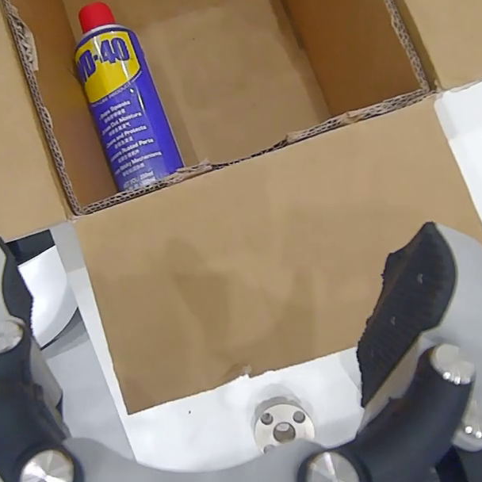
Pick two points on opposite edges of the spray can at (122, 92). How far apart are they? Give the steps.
True span ≈ 6.0 cm
Edge pixels: (89, 105), (152, 82)
Apparent span = sqrt((152 - 89)^2 + (105 - 82)^2) = 67 px
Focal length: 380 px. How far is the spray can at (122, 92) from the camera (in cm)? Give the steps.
Depth = focal length * true span / apparent span = 380 * 6.0 / 67 = 34.0 cm
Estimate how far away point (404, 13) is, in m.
0.222
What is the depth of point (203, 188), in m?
0.227
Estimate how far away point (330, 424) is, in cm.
36.8
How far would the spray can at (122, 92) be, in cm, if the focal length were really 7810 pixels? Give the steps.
Depth = focal length * true span / apparent span = 7810 * 6.0 / 67 = 699.4 cm
